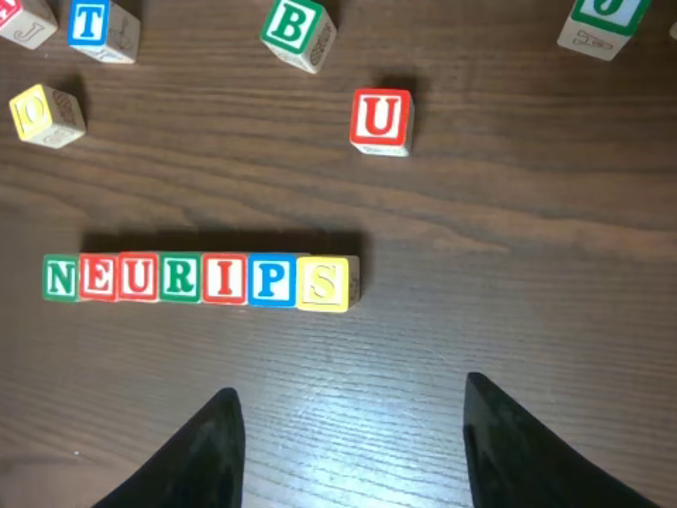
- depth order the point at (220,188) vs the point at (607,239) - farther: The point at (220,188)
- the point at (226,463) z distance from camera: 8.2 cm
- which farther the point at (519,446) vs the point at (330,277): The point at (330,277)
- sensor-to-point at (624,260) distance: 24.3 cm
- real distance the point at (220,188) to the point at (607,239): 23.3 cm
